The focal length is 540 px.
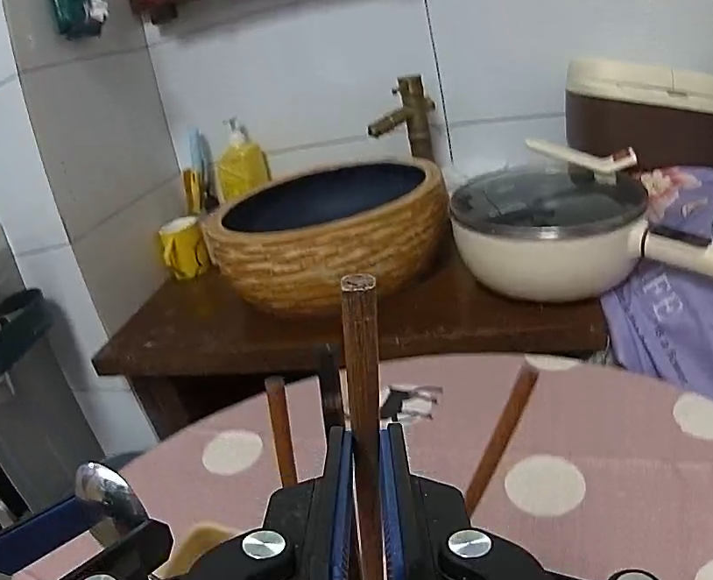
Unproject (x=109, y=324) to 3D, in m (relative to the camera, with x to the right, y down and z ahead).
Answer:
(-0.442, 0.060, 0.888)

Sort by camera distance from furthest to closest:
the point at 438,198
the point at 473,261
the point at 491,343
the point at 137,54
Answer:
the point at 137,54
the point at 438,198
the point at 473,261
the point at 491,343

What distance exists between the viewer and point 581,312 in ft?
2.157

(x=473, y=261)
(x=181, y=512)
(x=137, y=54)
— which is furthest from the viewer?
(x=137, y=54)

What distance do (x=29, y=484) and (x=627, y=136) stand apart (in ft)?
3.869

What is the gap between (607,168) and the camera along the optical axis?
649 millimetres

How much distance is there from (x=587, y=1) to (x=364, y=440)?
102.0cm

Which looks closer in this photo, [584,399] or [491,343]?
[584,399]

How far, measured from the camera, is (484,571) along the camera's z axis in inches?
2.84

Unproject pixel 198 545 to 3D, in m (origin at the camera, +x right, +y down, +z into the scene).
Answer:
(-0.086, 0.136, 0.257)

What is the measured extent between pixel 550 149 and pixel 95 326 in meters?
0.795

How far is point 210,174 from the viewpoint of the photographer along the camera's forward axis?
1.108 m

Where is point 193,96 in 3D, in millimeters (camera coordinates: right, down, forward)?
(-353, -416, 1070)

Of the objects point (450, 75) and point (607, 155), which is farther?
point (450, 75)

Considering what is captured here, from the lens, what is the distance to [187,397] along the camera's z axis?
0.867m

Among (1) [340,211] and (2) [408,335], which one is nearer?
(2) [408,335]

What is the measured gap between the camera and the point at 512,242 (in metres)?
0.633

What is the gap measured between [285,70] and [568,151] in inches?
23.66

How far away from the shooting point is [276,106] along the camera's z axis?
105.3 cm

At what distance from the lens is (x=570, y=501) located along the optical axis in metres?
0.398

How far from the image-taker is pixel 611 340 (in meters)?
0.625

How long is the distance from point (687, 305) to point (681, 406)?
18.6 cm

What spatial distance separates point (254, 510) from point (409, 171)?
0.642m
